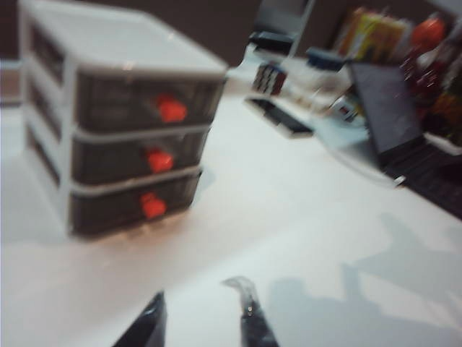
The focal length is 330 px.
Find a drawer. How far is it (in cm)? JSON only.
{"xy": [112, 104], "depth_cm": 24.8}
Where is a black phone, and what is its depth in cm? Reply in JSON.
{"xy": [279, 117], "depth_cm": 69.0}
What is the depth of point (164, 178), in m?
0.326
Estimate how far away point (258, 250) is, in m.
0.354
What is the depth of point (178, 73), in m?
0.271
